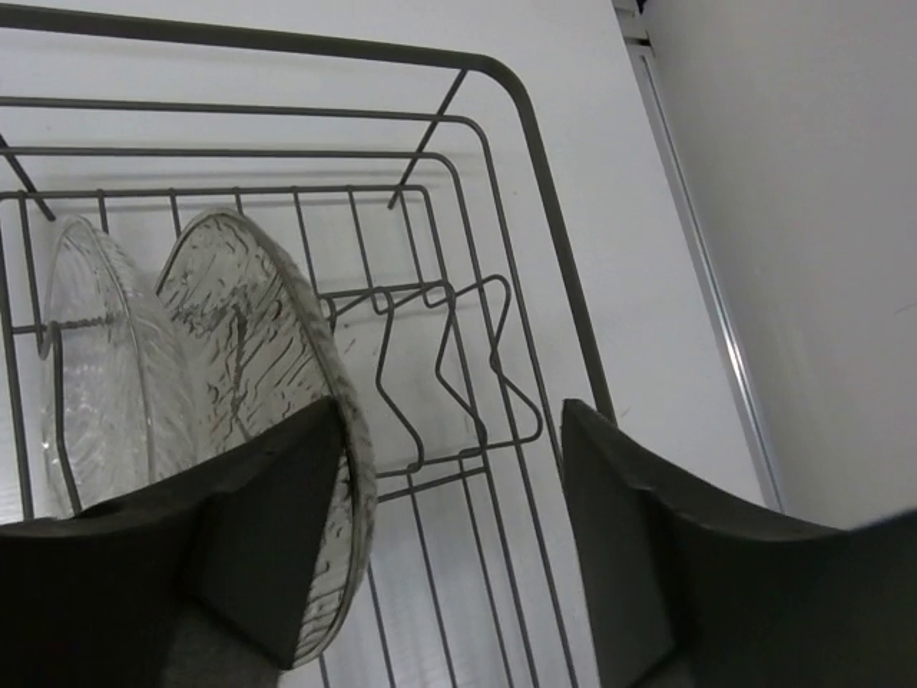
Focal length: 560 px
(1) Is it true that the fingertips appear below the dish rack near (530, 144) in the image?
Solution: yes
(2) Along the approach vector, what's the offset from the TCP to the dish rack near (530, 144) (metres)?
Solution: 0.161 metres
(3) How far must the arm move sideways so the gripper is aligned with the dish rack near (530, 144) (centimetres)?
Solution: right: 3.3 centimetres
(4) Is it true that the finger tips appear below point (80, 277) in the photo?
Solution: yes
